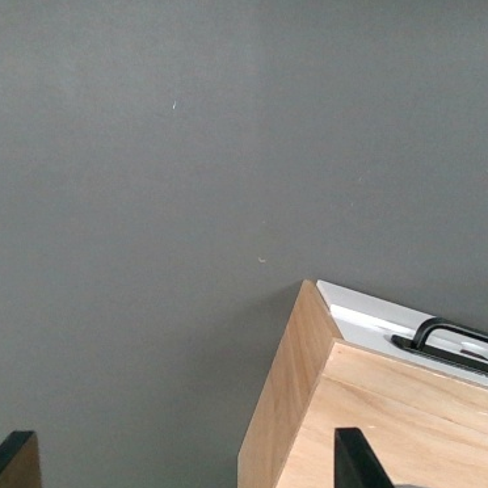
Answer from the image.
Is the black bar handle right of the gripper or left of it?
=> Right.
If the hand keeps moving straight where it points, how far until the fingertips are level with the black bar handle? Round it.
=> Approximately 0.29 metres.
